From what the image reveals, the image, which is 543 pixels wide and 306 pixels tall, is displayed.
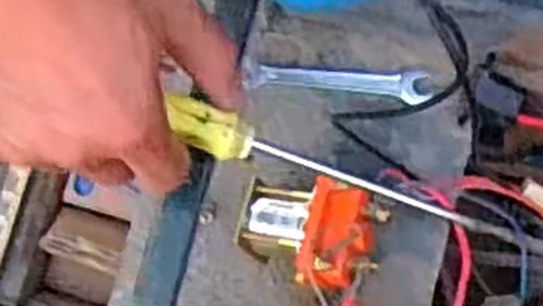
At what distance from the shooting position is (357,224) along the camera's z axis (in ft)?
1.702

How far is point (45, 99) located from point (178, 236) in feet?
0.394

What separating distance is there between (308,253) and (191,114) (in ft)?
0.462

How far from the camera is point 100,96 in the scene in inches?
13.76

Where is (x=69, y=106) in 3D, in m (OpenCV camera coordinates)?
(-0.078, -0.018, 0.352)

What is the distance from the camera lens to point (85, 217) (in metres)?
0.697

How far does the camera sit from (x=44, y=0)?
33.4 centimetres

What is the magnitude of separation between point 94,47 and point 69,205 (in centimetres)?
38.3

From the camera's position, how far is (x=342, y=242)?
51.4cm

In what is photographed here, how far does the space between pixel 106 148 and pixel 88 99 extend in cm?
2.0

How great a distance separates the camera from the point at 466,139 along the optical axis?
0.578 meters

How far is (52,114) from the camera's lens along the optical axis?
13.93 inches

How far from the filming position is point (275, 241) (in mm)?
537

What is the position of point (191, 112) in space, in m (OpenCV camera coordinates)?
(-0.035, -0.018, 0.405)

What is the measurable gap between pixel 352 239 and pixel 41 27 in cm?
23.8

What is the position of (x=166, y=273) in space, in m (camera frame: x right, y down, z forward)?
(-0.051, 0.058, 0.445)

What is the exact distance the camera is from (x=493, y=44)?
561 millimetres

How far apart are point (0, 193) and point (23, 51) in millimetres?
368
